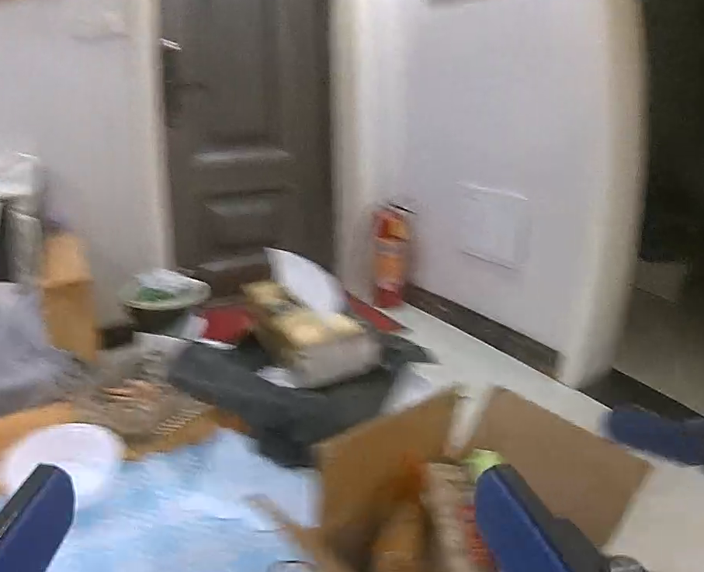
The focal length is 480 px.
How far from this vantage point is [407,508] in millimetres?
306

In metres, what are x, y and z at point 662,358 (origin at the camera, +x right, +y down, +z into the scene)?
(1.411, 0.278, 1.787)

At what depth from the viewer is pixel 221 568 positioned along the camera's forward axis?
35.8 centimetres

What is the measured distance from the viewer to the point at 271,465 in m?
0.48

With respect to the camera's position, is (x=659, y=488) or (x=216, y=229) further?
(x=216, y=229)

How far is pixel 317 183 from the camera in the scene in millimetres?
2338

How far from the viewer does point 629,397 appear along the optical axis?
1.50m

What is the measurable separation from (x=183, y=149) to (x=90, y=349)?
1.18m

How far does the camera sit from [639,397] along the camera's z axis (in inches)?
58.87

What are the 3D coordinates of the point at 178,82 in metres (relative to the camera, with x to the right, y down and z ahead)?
(-0.701, -0.886, 1.801)

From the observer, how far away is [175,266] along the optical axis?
2008 mm

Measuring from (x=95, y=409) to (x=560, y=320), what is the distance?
153.5 centimetres

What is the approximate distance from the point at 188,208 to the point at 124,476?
66.60 inches

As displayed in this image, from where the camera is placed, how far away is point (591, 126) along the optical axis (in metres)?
1.36

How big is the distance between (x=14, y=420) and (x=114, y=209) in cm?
125.4

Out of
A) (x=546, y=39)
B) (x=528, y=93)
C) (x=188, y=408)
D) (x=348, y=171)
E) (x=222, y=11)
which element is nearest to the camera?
(x=188, y=408)

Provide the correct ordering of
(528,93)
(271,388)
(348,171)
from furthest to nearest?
1. (348,171)
2. (528,93)
3. (271,388)

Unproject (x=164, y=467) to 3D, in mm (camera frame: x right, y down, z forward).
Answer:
(-211, 207, 483)

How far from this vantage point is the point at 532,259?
1.68m

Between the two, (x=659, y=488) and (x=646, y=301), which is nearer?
(x=659, y=488)

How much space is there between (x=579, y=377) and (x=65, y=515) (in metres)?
1.77

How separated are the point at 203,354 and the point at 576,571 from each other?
1.663 feet

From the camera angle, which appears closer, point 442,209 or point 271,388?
point 271,388
